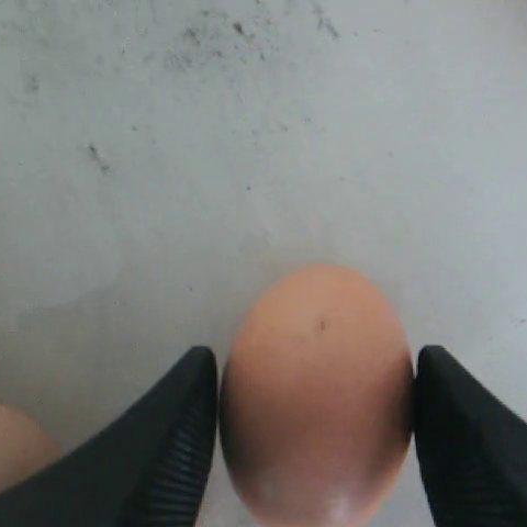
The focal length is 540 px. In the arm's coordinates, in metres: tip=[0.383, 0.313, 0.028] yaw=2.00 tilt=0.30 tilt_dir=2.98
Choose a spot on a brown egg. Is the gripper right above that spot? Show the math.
Brown egg: at (314, 395)
Where the gripper would land: (319, 383)
Gap right in the image ≈ -0.004 m
Gap up in the image ≈ 0.003 m
Image right, in the arm's axes = (cos(yaw), sin(yaw)) = (cos(2.00), sin(2.00)) = (-0.416, 0.909)
Image up, in the arm's axes = (-sin(yaw), cos(yaw)) = (-0.909, -0.416)
Move = gap right · image right + gap up · image up = -0.004 · (-0.416, 0.909) + 0.003 · (-0.909, -0.416) = (-0.001, -0.005) m
Target = tip + move = (0.383, 0.313) + (-0.001, -0.005) = (0.382, 0.308) m
Length of the move = √((-0.001)² + (-0.005)²) = 0.005 m
Lined up (within 0.02 m)? 0.005 < 0.02, so yes
